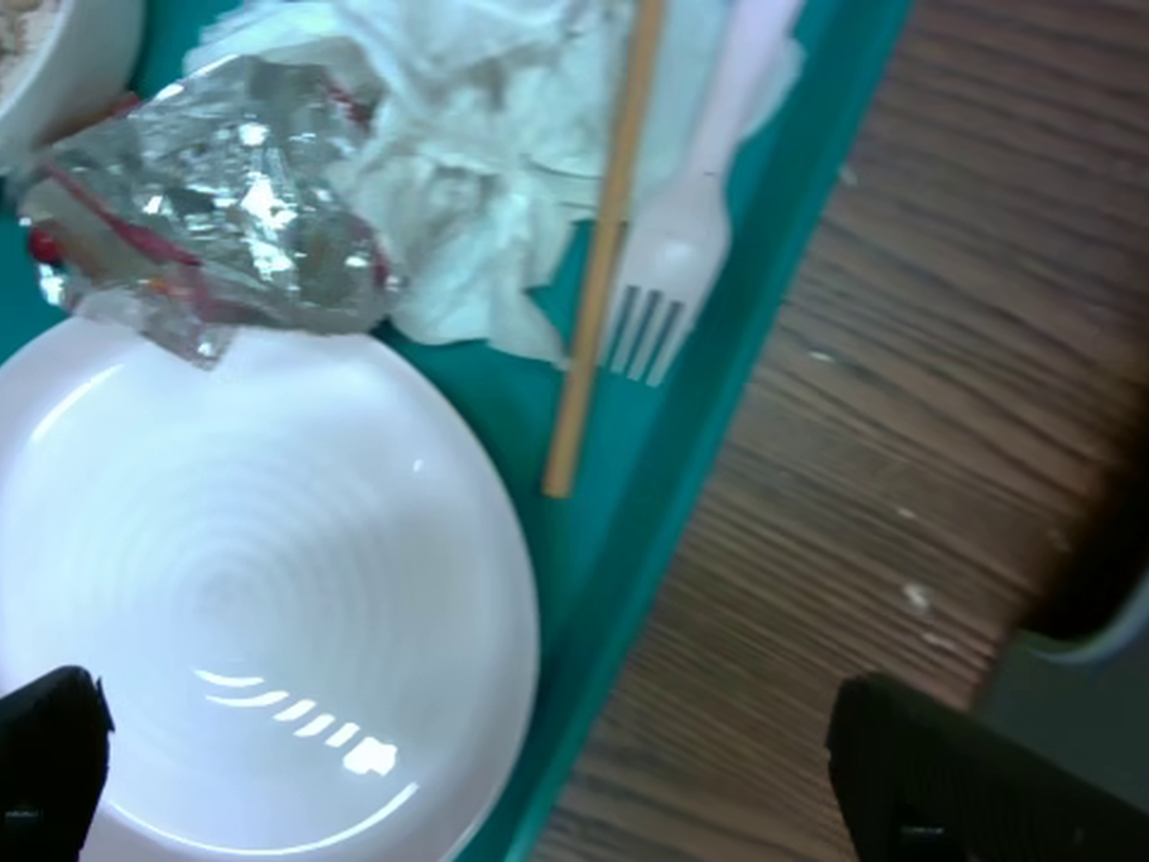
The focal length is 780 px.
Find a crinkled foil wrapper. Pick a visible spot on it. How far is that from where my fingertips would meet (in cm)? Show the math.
Where the fingertips would meet: at (465, 713), depth ≈ 9.5 cm
Crinkled foil wrapper: at (190, 219), depth ≈ 18.2 cm
Ahead = object depth − fingertip depth = 18.2 − 9.5 = 8.7 cm
Right of the fingertips ≈ -6.5 cm
Down from the fingertips ≈ -8.4 cm
Straight-line distance = √(ahead² + right² + down²) = √(8.7² + (-6.5)² + (-8.4)²) = 13.7 cm
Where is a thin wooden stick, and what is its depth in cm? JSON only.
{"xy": [642, 49], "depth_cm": 19.8}
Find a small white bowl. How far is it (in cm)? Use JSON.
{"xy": [68, 94], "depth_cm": 20.9}
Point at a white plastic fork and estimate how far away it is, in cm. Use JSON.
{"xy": [678, 231], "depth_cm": 20.1}
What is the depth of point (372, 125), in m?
0.189
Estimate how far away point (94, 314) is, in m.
0.189
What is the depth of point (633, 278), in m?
0.207
